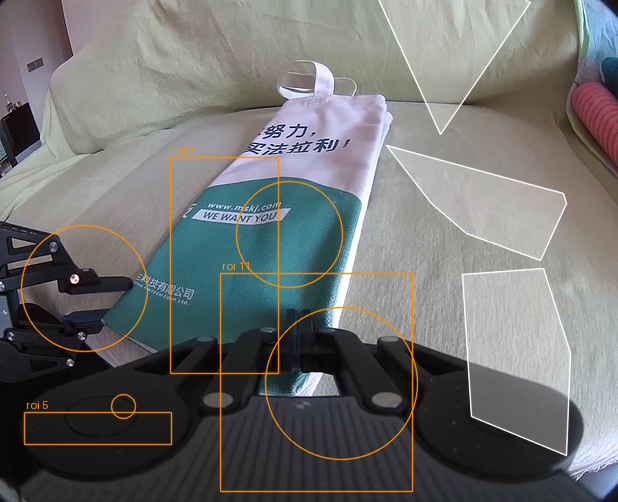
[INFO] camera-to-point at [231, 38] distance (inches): 19.9
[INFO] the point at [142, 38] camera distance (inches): 20.0
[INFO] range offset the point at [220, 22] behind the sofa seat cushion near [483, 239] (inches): 9.8
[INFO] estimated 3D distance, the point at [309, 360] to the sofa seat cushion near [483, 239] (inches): 8.7
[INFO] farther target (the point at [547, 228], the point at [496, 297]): point at [547, 228]
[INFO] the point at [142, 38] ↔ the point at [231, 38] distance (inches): 10.2
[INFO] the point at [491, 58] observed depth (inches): 15.0
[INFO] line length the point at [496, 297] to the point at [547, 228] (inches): 5.0
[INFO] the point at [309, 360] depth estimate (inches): 3.8
